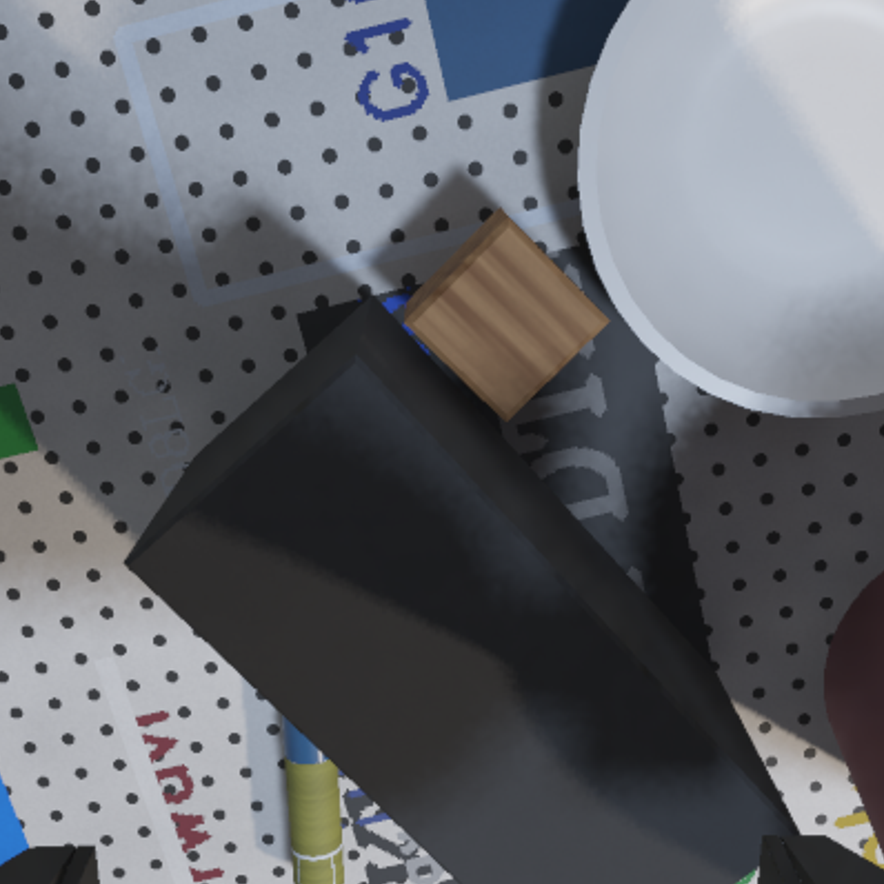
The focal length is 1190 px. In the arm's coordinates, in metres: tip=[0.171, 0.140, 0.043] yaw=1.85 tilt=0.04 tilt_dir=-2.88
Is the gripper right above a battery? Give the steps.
Battery: at (312, 816)
Going straight down, the gripper lands at: (430, 776)
Gap right in the picture ~ -0.023 m
Gap up in the picture ~ -0.037 m
Picture right, in the arm's axes = (cos(yaw), sin(yaw)) = (cos(1.85), sin(1.85)) = (-0.276, 0.961)
Picture up, in the arm's axes = (-sin(yaw), cos(yaw)) = (-0.961, -0.276)
Move = gap right * picture right + gap up * picture up = -0.023 * (-0.276, 0.961) + (-0.037) * (-0.961, -0.276) = (0.042, -0.012) m
Goal = tip + move = (0.171, 0.140) + (0.042, -0.012) = (0.213, 0.128) m
Distance to move = sqrt(0.042**2 + (-0.012)**2) = 0.044 m
Lined up (within 0.02 m)? 0.044 >= 0.02, so no
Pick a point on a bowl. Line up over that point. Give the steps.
Bowl: at (840, 165)
Going straight down, the gripper lands at: (430, 776)
Gap right in the picture ~ 0.073 m
Gap up in the picture ~ 0.087 m
Picture right, in the arm's axes = (cos(yaw), sin(yaw)) = (cos(1.85), sin(1.85)) = (-0.276, 0.961)
Picture up, in the arm's axes = (-sin(yaw), cos(yaw)) = (-0.961, -0.276)
Move = gap right * picture right + gap up * picture up = 0.073 * (-0.276, 0.961) + 0.087 * (-0.961, -0.276) = (-0.104, 0.046) m
Goal = tip + move = (0.171, 0.140) + (-0.104, 0.046) = (0.067, 0.186) m
Distance to move = sqrt((-0.104)**2 + 0.046**2) = 0.114 m
Lined up to begin with (within 0.02 m)? 0.114 >= 0.02, so no
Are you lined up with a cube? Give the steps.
Cube: at (503, 316)
Going straight down, the gripper lands at: (430, 776)
Gap right in the picture ~ 0.013 m
Gap up in the picture ~ 0.064 m
Picture right, in the arm's axes = (cos(yaw), sin(yaw)) = (cos(1.85), sin(1.85)) = (-0.276, 0.961)
Picture up, in the arm's axes = (-sin(yaw), cos(yaw)) = (-0.961, -0.276)
Move = gap right * picture right + gap up * picture up = 0.013 * (-0.276, 0.961) + 0.064 * (-0.961, -0.276) = (-0.065, -0.005) m
Goal = tip + move = (0.171, 0.140) + (-0.065, -0.005) = (0.106, 0.135) m
Distance to move = sqrt((-0.065)**2 + (-0.005)**2) = 0.065 m
Lined up (within 0.02 m)? 0.065 >= 0.02, so no
